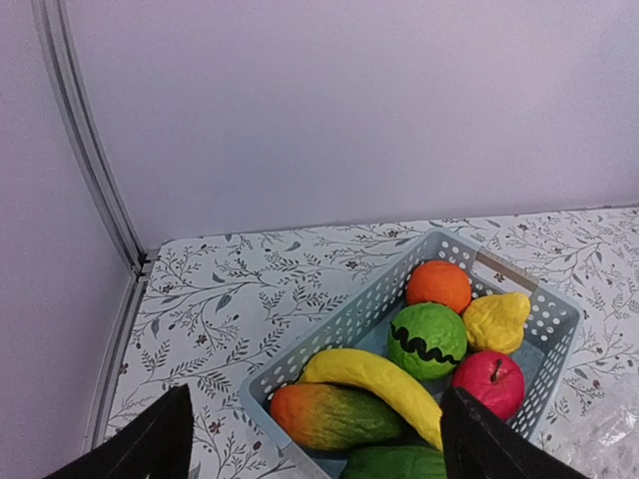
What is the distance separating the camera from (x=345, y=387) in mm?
284

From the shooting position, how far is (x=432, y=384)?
30.2cm

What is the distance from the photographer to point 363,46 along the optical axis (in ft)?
1.214

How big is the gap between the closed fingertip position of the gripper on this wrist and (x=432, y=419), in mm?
198

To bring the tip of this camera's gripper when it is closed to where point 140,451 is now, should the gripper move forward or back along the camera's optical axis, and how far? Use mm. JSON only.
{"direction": "back", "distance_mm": 34}

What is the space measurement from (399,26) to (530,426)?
0.443 metres

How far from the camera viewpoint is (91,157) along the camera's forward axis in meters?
0.394

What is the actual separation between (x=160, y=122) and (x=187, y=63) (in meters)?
0.088

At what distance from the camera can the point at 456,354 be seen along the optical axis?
0.931 feet

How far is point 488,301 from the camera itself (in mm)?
325

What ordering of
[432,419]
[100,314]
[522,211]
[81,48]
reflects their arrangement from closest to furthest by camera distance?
[432,419], [81,48], [100,314], [522,211]

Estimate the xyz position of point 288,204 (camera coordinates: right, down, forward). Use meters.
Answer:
(-0.042, -0.047, 0.507)

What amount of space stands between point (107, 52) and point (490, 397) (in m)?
0.557

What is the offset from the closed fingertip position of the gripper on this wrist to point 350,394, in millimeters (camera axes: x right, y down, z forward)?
(29, 83, 173)

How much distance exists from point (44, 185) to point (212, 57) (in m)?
0.254

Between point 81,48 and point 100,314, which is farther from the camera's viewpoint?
point 100,314

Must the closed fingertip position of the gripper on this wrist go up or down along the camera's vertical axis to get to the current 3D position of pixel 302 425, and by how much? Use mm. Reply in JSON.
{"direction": "down", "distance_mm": 103}

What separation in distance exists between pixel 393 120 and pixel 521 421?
1.281 ft

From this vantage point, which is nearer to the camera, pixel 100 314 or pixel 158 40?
pixel 158 40

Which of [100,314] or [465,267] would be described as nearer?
[465,267]

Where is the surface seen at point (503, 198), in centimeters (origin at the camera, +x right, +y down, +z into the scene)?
(33.0, -6.6, 53.7)

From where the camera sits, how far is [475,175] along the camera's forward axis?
0.503 m

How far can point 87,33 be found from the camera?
30.6 cm

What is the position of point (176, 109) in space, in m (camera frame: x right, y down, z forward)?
(-0.180, -0.162, 0.394)

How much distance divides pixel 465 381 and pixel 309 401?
13.7cm

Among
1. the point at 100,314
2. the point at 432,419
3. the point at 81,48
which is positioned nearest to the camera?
the point at 432,419

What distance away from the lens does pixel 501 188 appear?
523mm
